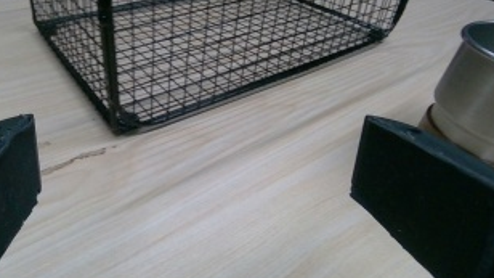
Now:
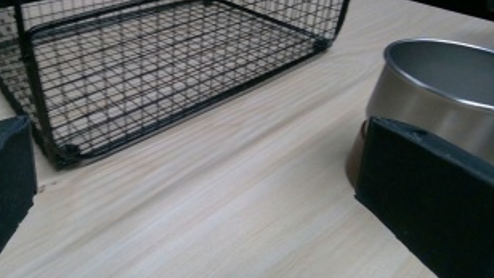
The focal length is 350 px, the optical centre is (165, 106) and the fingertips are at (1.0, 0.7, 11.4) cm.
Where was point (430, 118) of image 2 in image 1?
out of view
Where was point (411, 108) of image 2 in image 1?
[491, 86]
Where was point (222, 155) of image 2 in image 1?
[277, 132]
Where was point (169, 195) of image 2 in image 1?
[226, 164]
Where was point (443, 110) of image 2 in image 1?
out of view
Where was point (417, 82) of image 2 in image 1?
out of view
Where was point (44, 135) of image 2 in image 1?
[108, 101]
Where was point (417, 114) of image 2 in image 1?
out of view
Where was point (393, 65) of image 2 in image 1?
[473, 43]
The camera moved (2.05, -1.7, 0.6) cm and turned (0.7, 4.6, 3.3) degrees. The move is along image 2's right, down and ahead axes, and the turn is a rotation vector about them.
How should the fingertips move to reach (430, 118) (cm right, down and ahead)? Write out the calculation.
Same point in image 1: out of view, so can't triangulate
Estimated depth ≈ 16.4 cm
Right of the camera ≈ 12.6 cm
Down from the camera ≈ 0.6 cm
Offset = (right, down, depth) − fingertips = (12.6, 0.6, 16.4) − (1.0, 0.7, 11.4) = (11.6, -0.1, 5.0) cm
If I closed now, would that point be between the fingertips? no
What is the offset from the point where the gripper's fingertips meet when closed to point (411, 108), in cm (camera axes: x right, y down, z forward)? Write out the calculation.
Same point in image 1: (491, 86)
Lens distortion: small
With the camera's turn undone = (491, 86) rotated by (-0.7, -4.6, -3.3) degrees = (440, 75)
Parallax in y = 75 − 108 = -33 px
Pixels from centre = 75 − 106 = -31 px
Depth = (focal length × move down − pixels from centre × move ahead) / parallax = (350 × (-1.7) − (-31) × 0.6) / (-33) = (-595 − (-18.6)) / (-33) = -576.4 / (-33) = 17.5 cm
Right of the camera ≈ 12.5 cm
Down from the camera ≈ 0.1 cm
Offset = (right, down, depth) − fingertips = (12.5, 0.1, 17.5) − (1.0, 0.7, 11.4) = (11.5, -0.6, 6.1) cm
If I closed now, would that point be between the fingertips? no
